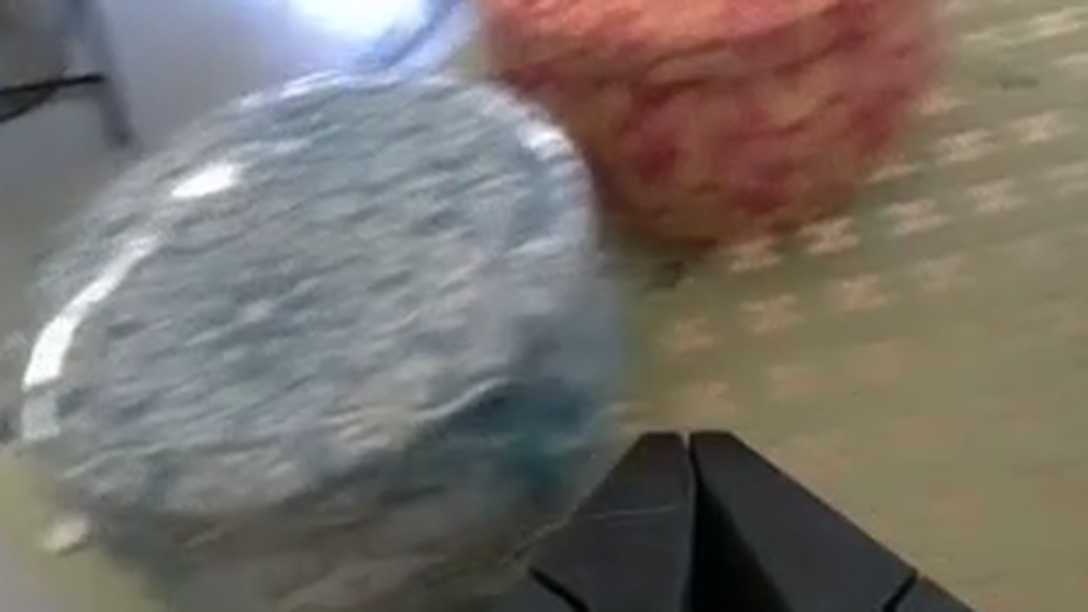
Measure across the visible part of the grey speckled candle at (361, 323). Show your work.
Real size ~ 5.8 cm
Edges: (135, 568), (547, 124)
Apparent size = sqrt((547 - 135)**2 + (568 - 124)**2) = 606 px
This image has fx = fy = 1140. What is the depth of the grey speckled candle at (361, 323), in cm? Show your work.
Distance = focal length * real size / apparent size = 1140 * 5.8 / 606 = 10.9 cm
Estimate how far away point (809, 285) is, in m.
0.145
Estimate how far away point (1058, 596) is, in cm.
11.0
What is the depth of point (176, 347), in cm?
10.8
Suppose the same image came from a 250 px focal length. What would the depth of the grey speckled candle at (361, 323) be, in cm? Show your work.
Distance = focal length * real size / apparent size = 250 * 5.8 / 606 = 2.4 cm
